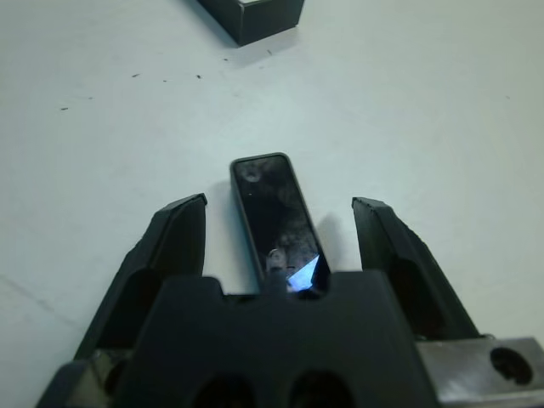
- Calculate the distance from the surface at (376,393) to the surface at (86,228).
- Around 6.0 inches.
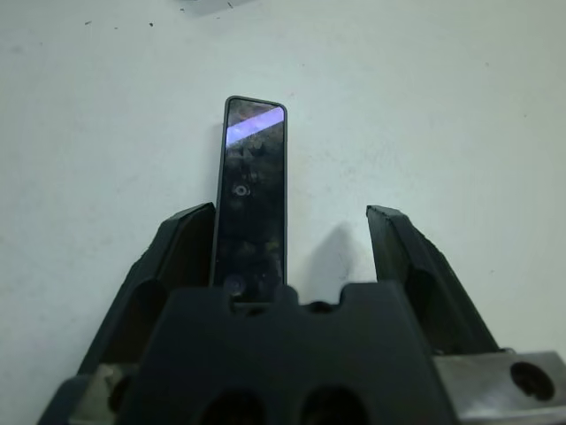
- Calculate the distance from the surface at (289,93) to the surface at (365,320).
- Around 5.6 inches.
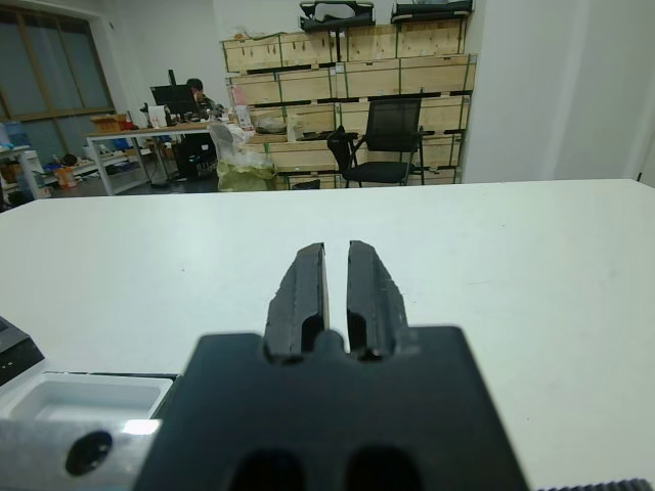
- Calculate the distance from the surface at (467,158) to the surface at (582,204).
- Around 87.1 inches.
